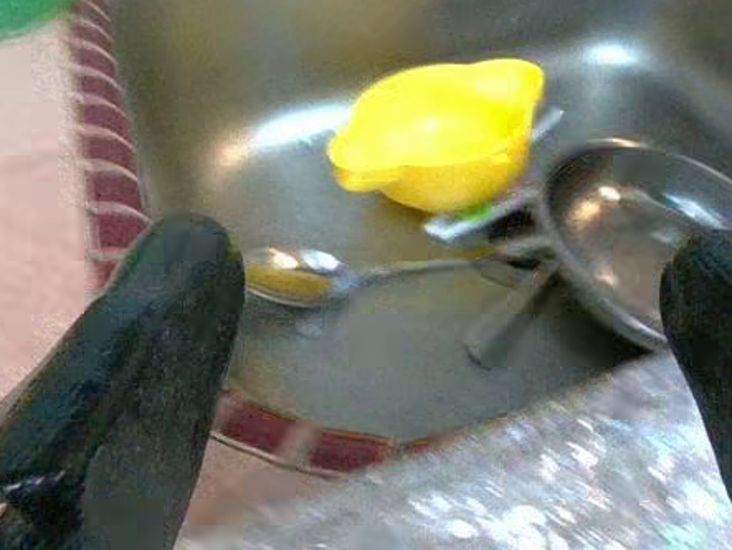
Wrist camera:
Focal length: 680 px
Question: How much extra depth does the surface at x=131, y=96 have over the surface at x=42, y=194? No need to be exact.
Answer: 67 millimetres

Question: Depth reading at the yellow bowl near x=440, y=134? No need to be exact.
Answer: 376 millimetres

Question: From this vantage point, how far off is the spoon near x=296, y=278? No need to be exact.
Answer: 350 millimetres

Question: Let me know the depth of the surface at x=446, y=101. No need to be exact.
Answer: 394 millimetres

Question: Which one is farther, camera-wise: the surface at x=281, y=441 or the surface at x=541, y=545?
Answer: The surface at x=281, y=441

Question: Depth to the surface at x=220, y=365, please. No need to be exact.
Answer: 93 millimetres

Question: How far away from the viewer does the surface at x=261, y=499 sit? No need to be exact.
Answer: 133 millimetres

